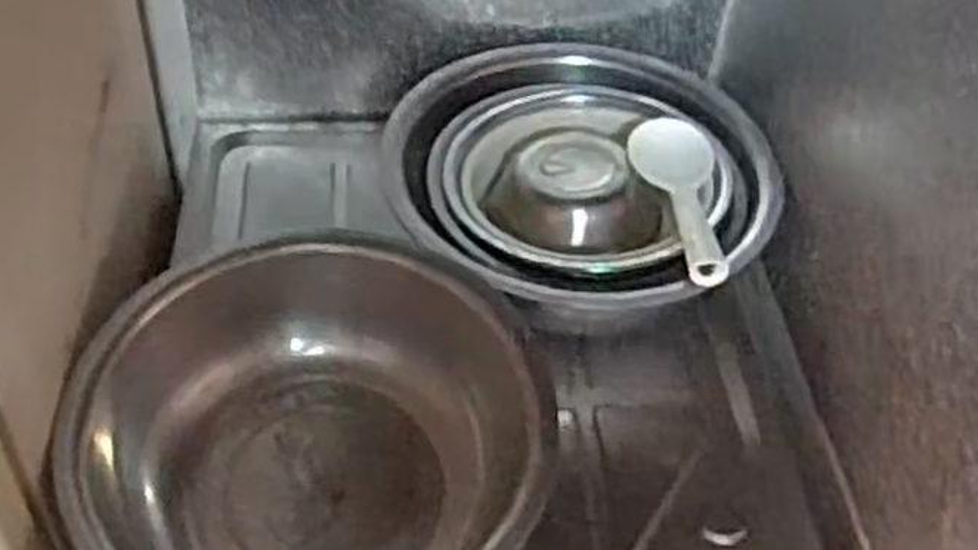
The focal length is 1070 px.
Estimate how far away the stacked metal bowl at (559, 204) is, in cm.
94.0
